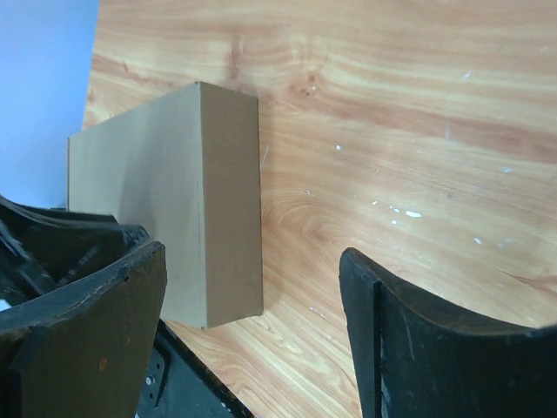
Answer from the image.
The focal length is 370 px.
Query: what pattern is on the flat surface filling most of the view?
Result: wood grain
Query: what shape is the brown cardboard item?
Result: It's a rectangular block shape with flat sides.
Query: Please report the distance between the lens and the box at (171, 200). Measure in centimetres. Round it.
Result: About 29 cm.
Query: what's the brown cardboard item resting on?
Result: the wood-look surface
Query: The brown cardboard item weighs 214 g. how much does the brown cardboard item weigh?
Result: It weighs 214 g.
